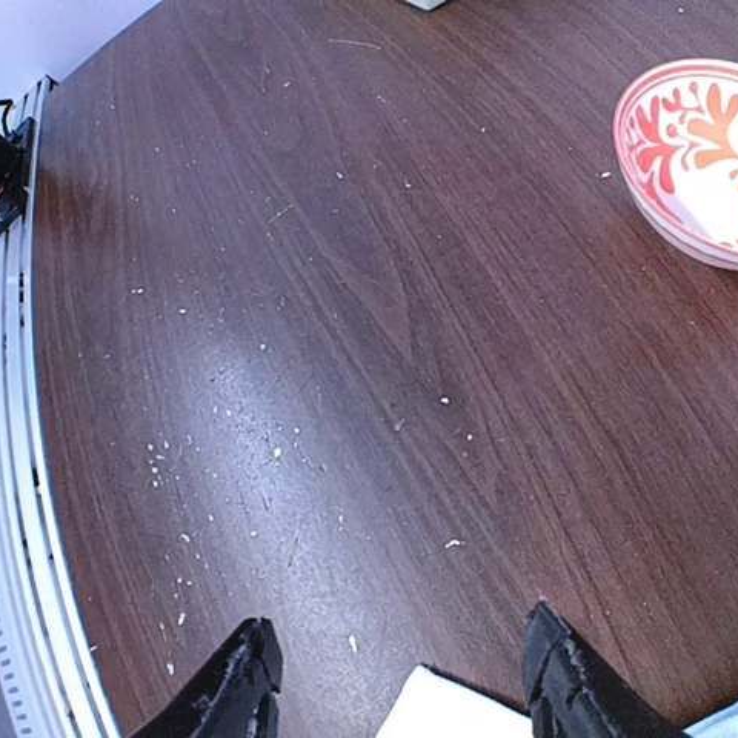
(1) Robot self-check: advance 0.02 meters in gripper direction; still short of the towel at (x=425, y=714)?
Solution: yes
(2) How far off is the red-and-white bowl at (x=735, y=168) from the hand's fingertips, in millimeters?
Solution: 265 millimeters
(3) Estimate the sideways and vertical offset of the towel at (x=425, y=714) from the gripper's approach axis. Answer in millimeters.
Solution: right: 12 millimeters, down: 138 millimeters
